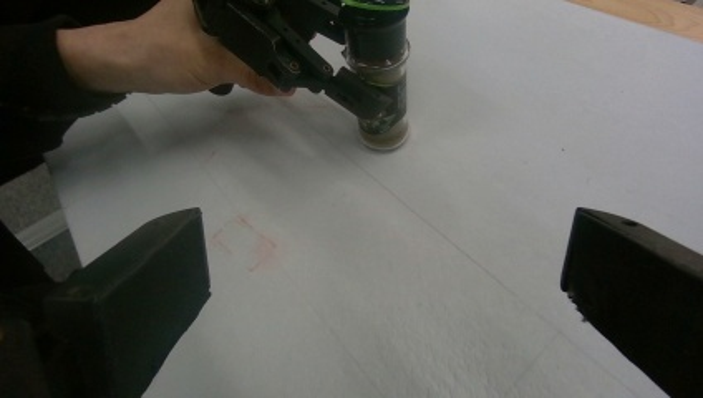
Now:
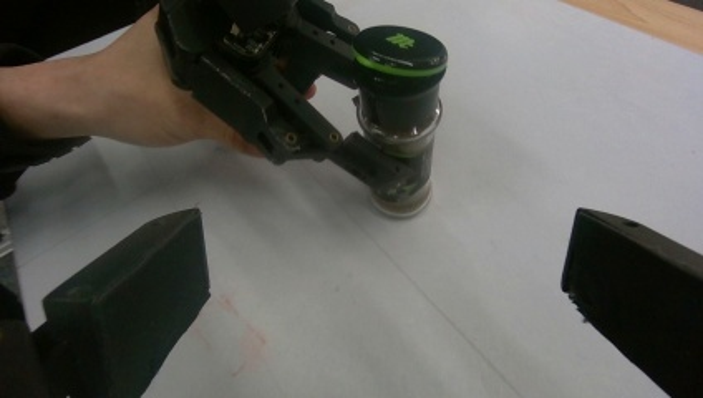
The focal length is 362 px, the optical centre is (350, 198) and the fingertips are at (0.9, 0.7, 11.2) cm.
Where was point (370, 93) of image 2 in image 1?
[353, 29]
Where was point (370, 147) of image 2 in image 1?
[355, 78]
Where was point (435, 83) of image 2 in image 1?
[402, 18]
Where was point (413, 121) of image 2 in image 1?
[387, 53]
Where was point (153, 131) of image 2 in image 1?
[184, 76]
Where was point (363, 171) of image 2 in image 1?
[351, 97]
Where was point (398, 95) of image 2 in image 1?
[374, 27]
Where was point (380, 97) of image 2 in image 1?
[360, 30]
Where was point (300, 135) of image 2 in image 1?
[301, 64]
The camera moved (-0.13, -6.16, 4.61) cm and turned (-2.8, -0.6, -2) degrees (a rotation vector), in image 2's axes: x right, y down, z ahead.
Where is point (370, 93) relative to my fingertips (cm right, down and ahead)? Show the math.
Same point in image 1: (353, 29)
Lens distortion: small
Corrected for the turn = (353, 29) rotated by (2.8, 0.6, 2) degrees = (363, 7)
Parallax in y = 7 - 93 = -86 px
Pixels from centre = 7 - 198 = -191 px
Depth = (focal length * move down - pixels from centre * move ahead) / parallax = (362 * (-6.16) - (-191) * 4.61) / (-86) = (-2229.92 - (-880.51)) / (-86) = -1349.41 / (-86) = 15.7 cm
Right of the camera = (x - centre x) * depth / focal length = (370 - 350) * 15.7 / 362 = 0.9 cm
Down from the camera = (y - centre y) * depth / focal length = (93 - 198) * 15.7 / 362 = -4.6 cm
From the fingertips = (right, down, depth) - fingertips = (0.9, -4.6, 15.7) - (0.9, 0.7, 11.2) = (0.0, -5.3, 4.5) cm
Between the fingers? no
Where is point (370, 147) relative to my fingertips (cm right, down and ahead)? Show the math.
Same point in image 1: (355, 78)
Lens distortion: small
Corrected for the turn = (355, 78) rotated by (2.8, 0.6, 2) degrees = (363, 58)
Parallax in y = 58 - 147 = -89 px
Pixels from centre = 58 - 198 = -140 px
Depth = (focal length * move down - pixels from centre * move ahead) / parallax = (362 * (-6.16) - (-140) * 4.61) / (-89) = (-2229.92 - (-645.4)) / (-89) = -1584.52 / (-89) = 17.8 cm
Right of the camera = (x - centre x) * depth / focal length = (370 - 350) * 17.8 / 362 = 1.0 cm
Down from the camera = (y - centre y) * depth / focal length = (147 - 198) * 17.8 / 362 = -2.5 cm
From the fingertips = (right, down, depth) - fingertips = (1.0, -2.5, 17.8) - (0.9, 0.7, 11.2) = (0.1, -3.2, 6.6) cm
Between the fingers? no
